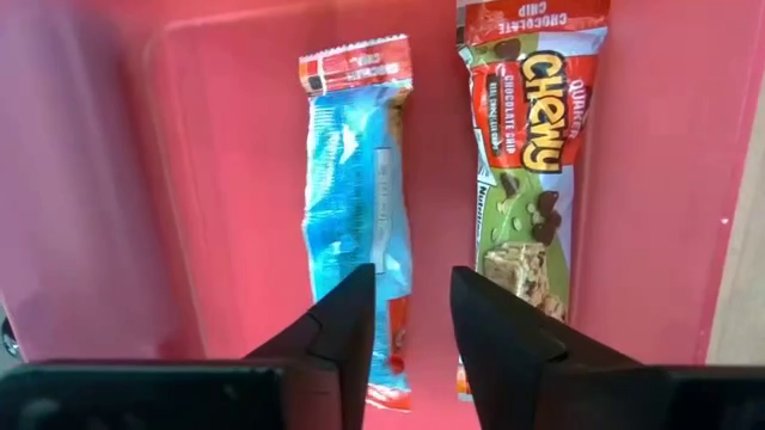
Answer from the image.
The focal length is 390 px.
For the blue-wrapped bar seen at (355,203), what's the left/right correction for the gripper?
Left: 1.9 cm
For the green chocolate-chip bar seen at (526,179), what's the left/right correction for the gripper?
Right: 3.1 cm
up or down in the cam view to aim at the green chocolate-chip bar seen at (526,179)
Up
How far forward along the approach axis does the green chocolate-chip bar seen at (526,179) sit relative to the gripper's fingertips?
1.5 cm
In the wrist cam view, is the blue-wrapped bar seen at (355,203) up or down from where the gripper points, and by how much?
Up: 1.9 cm
how far ahead of the gripper tips is the blue-wrapped bar seen at (355,203) along its axis
1.7 cm
